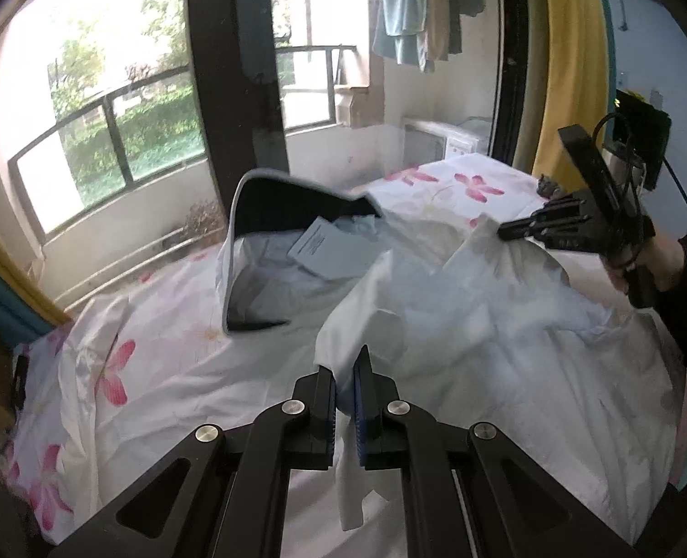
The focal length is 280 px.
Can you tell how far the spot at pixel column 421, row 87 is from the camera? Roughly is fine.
Approximately 70 inches.

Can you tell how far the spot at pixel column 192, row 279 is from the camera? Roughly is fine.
Approximately 12 inches.

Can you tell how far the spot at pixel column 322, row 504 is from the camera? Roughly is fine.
Approximately 5 inches.

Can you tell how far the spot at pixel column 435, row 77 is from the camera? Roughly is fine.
Approximately 66 inches.

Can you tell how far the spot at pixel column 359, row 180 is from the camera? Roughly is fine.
Approximately 80 inches.

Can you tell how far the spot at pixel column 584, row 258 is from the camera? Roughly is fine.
Approximately 11 inches.

